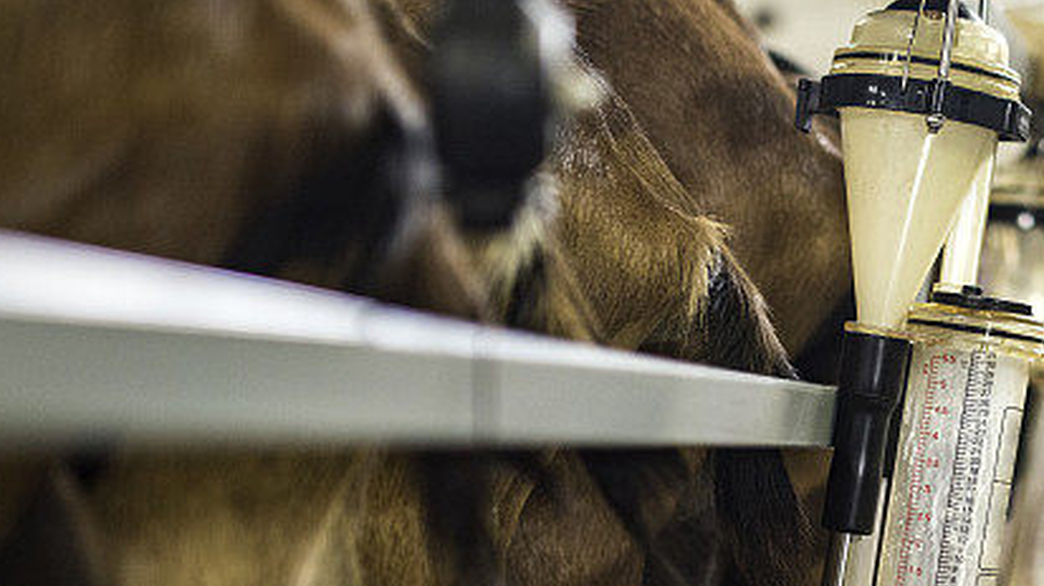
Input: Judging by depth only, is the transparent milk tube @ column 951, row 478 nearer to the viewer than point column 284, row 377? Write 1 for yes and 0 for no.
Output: 0
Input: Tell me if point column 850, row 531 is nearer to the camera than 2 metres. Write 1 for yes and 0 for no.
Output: 1
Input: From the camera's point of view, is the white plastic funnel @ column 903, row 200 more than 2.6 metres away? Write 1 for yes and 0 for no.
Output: 0
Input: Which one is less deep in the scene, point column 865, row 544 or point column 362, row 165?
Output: Point column 362, row 165 is nearer.
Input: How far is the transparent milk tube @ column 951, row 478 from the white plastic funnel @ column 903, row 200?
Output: About 0.17 metres, straight-line.
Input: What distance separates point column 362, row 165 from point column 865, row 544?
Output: Just about 0.48 metres.
